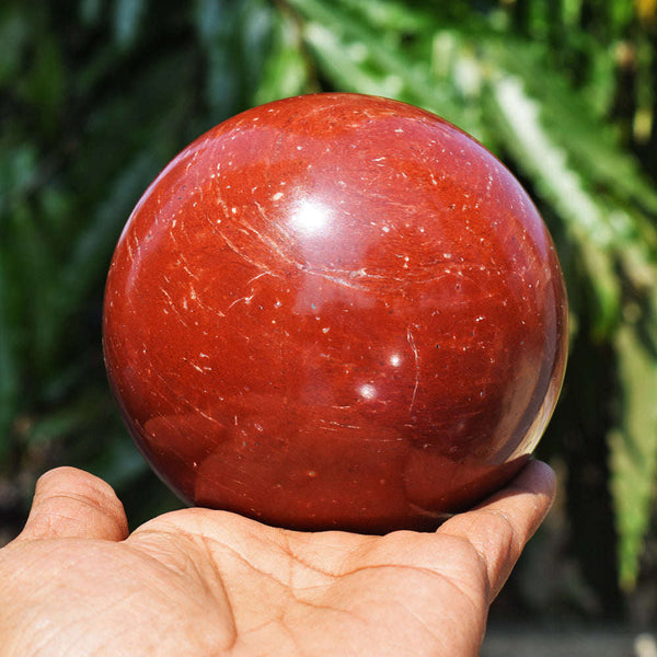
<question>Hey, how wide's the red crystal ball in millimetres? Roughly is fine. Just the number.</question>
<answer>104</answer>
